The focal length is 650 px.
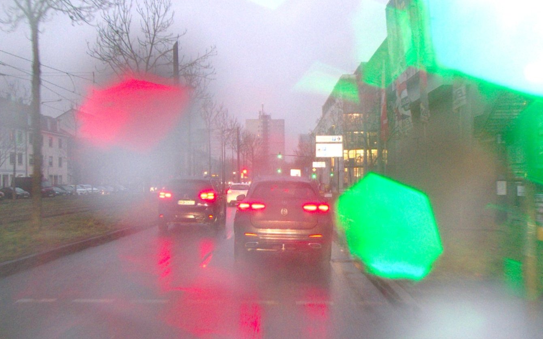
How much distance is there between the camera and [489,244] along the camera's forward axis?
1405cm

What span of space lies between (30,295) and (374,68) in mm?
41636

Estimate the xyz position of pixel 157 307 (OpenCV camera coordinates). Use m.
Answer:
(-1.37, 1.58, 7.89)

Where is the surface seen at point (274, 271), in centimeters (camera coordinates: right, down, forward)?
(5, 169, 1140)

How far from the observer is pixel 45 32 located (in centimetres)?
1766

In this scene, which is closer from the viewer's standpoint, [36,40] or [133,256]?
[133,256]

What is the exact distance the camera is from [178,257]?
1922 cm

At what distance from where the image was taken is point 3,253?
484 inches

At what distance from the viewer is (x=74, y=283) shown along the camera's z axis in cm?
962

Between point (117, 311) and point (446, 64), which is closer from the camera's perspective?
point (117, 311)

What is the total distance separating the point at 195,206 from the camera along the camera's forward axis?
764 inches

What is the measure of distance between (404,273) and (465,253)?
9.35 feet

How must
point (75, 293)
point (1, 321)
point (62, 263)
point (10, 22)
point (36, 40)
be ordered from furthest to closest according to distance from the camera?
point (10, 22) > point (36, 40) > point (62, 263) > point (75, 293) > point (1, 321)

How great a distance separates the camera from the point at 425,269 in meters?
10.9

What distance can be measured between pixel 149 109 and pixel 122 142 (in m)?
40.7

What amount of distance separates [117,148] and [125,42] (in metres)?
40.7

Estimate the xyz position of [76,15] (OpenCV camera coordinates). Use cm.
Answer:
(-517, -389, 1754)

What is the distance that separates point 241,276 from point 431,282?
3.39 metres

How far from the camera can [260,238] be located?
37.7 ft

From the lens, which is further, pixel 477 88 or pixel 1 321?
pixel 477 88

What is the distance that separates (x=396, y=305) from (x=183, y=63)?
77.4ft

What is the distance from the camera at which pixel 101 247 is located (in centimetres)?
1524

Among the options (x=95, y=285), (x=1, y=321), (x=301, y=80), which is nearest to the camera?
(x=1, y=321)
